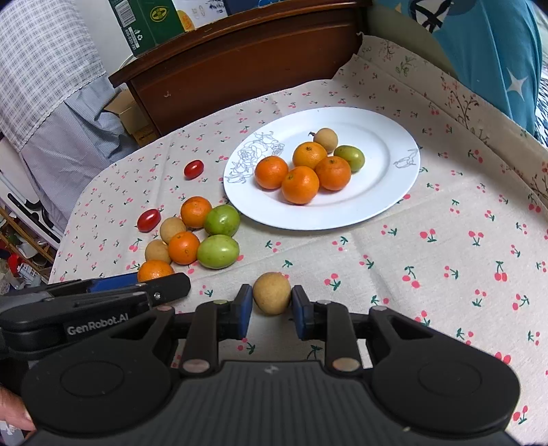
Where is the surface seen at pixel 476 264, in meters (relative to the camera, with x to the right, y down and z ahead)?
(0.152, 0.025, 0.142)

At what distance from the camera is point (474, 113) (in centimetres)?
16.3

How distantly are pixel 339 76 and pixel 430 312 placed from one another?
40.0cm

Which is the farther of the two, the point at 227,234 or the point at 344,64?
the point at 344,64

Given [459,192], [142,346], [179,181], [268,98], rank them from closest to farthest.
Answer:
[142,346]
[459,192]
[179,181]
[268,98]

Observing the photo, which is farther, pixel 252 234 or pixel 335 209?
pixel 252 234

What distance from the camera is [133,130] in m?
0.589

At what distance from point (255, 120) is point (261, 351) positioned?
1.061 feet

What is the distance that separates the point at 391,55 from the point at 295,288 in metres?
0.338

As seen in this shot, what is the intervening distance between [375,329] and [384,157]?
20.4 cm

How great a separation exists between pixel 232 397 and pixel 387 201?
184 millimetres

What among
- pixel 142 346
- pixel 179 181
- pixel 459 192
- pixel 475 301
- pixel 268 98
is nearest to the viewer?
pixel 142 346

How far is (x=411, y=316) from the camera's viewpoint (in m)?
0.139

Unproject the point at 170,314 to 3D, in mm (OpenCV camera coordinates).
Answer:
(-38, 31, 87)

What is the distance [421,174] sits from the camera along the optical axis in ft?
0.692

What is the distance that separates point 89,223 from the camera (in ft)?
1.098

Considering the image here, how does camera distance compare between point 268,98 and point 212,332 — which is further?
point 268,98

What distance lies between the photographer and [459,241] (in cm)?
15.8

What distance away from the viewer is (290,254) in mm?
197

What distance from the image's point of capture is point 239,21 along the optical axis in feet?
1.010

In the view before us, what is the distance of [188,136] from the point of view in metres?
0.395

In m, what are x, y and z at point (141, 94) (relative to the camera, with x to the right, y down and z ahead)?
(-0.257, -0.268, 0.408)

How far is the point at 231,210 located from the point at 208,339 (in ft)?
0.525
